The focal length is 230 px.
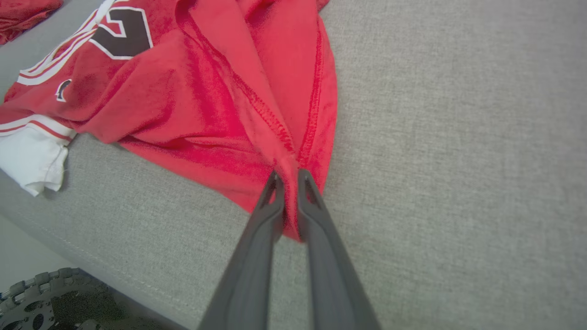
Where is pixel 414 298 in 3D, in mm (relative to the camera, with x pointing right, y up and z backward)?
(61, -67, -108)

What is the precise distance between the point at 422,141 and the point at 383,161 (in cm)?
2.6

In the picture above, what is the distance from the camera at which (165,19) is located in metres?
0.177

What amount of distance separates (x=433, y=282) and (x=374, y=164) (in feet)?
0.218

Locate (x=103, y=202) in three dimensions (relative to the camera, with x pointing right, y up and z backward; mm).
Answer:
(-144, -30, -168)

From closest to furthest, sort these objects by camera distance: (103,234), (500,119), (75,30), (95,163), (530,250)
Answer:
(530,250), (500,119), (103,234), (95,163), (75,30)

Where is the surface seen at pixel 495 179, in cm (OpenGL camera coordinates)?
(10.8, -0.9, -11.5)

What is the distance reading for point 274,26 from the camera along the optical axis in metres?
0.179

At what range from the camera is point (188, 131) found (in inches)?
5.82

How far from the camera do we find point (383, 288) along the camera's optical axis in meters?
0.112

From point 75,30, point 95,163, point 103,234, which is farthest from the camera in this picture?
point 75,30

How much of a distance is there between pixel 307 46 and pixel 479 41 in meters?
0.123

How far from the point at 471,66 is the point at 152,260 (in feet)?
0.816

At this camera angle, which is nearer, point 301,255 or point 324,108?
point 301,255

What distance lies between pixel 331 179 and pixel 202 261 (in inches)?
3.66

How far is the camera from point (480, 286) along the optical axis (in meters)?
0.103

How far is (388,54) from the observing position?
16.3 centimetres

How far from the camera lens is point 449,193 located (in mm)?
118

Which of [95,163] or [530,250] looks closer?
[530,250]

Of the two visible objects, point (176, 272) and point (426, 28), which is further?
point (426, 28)

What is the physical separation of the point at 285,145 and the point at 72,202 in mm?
186

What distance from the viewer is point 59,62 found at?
0.230m

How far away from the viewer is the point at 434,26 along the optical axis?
16.7cm
